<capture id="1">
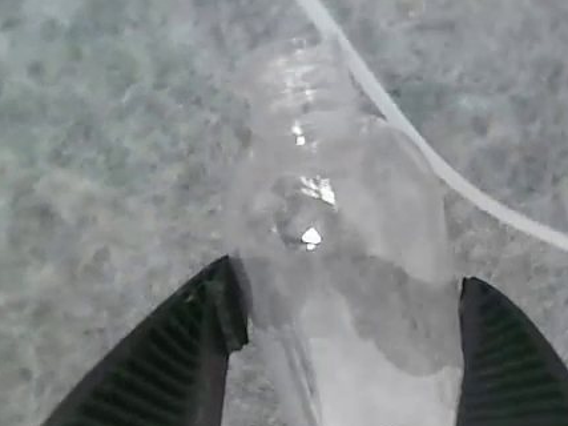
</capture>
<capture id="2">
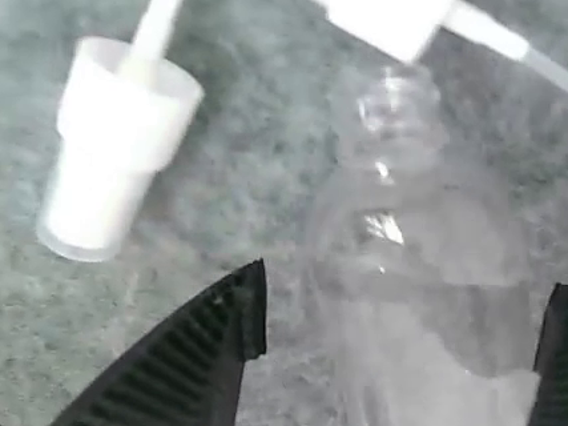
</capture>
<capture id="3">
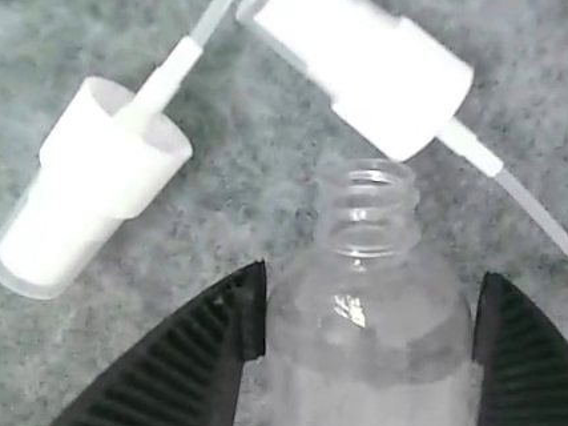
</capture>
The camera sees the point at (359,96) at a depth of 112 millimetres.
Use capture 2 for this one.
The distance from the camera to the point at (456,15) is 109 millimetres.
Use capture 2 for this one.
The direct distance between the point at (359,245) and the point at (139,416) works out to 66 millimetres.
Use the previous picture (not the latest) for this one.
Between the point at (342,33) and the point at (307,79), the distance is 12 millimetres.
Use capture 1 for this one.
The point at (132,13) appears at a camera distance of 117 millimetres.
